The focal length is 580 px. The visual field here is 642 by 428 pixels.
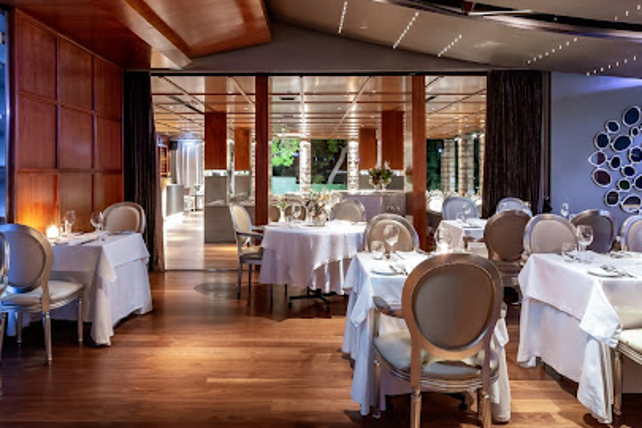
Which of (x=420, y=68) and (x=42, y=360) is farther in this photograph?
(x=420, y=68)

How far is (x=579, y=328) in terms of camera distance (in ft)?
12.3

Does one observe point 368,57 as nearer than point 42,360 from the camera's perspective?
No

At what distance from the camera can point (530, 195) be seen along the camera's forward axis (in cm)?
840

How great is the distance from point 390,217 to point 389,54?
413cm

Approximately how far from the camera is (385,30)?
729 centimetres

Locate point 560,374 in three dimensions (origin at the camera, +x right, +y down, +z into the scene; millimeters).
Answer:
(1661, 1110, 4230)

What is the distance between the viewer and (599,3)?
5.26 metres

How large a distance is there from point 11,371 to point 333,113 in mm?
9072

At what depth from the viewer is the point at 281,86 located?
29.7 ft

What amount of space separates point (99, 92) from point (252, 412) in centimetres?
498

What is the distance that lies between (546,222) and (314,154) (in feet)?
55.6

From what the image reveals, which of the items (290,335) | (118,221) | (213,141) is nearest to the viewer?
(290,335)

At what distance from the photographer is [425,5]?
6069mm

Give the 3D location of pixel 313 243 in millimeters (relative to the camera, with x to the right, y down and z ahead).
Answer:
(-90, 290, 5962)

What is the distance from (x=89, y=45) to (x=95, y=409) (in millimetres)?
4396

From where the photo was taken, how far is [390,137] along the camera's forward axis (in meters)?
12.2

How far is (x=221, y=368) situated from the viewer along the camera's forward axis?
13.9 ft

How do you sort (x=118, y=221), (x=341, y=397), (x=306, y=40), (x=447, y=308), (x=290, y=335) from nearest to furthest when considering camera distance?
1. (x=447, y=308)
2. (x=341, y=397)
3. (x=290, y=335)
4. (x=118, y=221)
5. (x=306, y=40)

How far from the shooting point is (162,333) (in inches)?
201

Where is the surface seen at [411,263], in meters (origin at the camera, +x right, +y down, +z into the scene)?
(0.57, 0.31, 3.75)

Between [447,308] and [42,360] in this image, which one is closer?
[447,308]

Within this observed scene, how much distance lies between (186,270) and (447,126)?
897 centimetres
